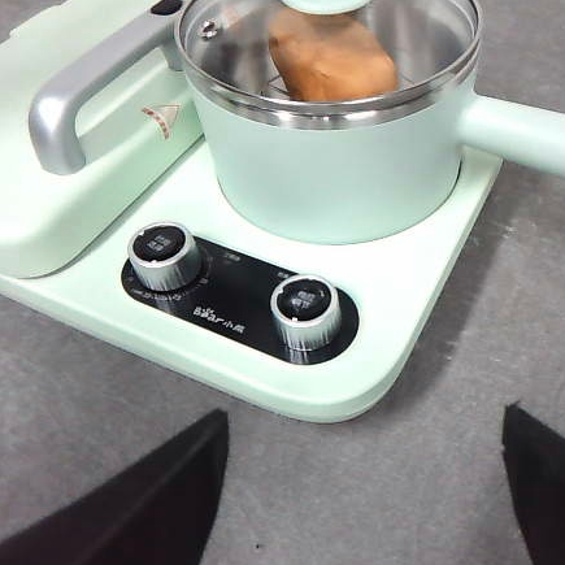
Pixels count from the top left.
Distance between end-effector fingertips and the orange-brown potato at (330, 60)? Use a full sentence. The gap between the jaw tips and the orange-brown potato at (330, 60) is about 0.23 m.
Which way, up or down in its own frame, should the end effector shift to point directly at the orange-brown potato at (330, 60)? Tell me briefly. You'd move up.
